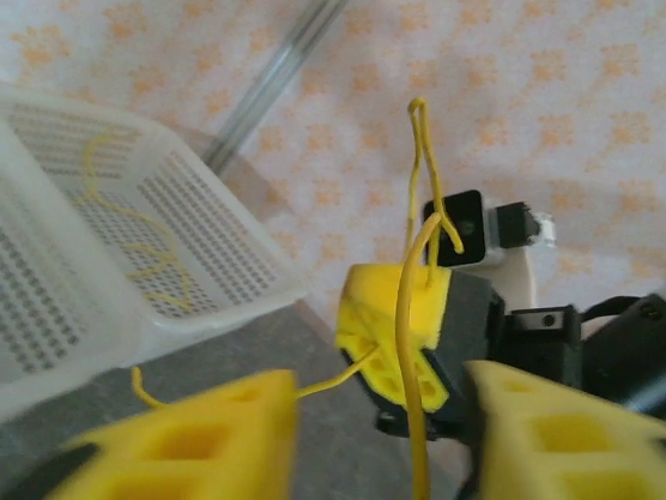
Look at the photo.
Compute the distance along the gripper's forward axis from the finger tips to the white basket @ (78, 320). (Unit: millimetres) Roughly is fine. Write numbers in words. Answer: Two hundred eighteen millimetres
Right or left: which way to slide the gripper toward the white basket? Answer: Left
